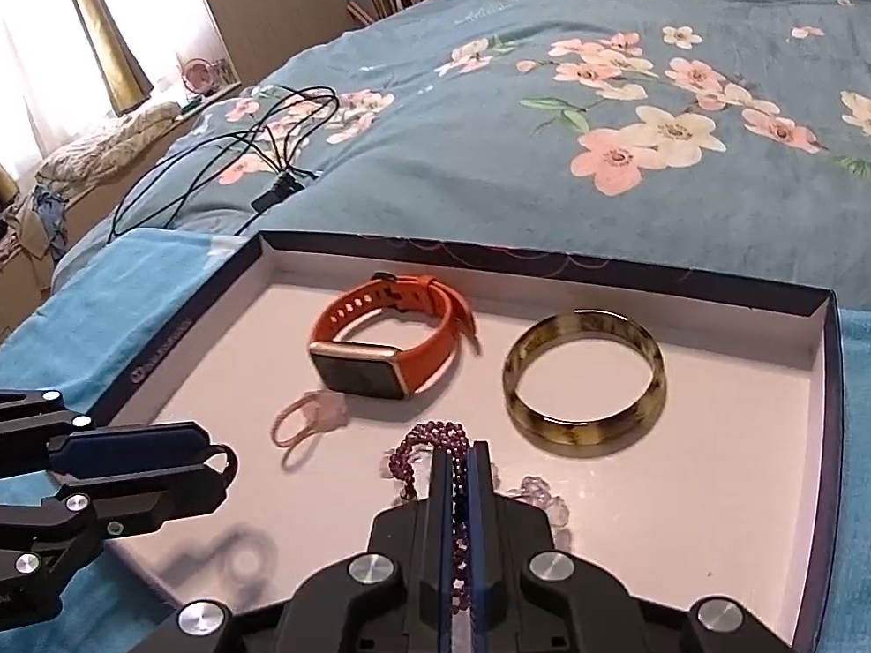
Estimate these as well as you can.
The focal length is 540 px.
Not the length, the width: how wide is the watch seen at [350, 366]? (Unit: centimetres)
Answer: 6.7 cm
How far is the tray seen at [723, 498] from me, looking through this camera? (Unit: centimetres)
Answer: 15.4 cm
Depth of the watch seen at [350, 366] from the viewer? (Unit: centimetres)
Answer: 21.3 cm
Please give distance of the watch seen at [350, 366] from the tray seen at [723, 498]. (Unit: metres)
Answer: 0.147 m
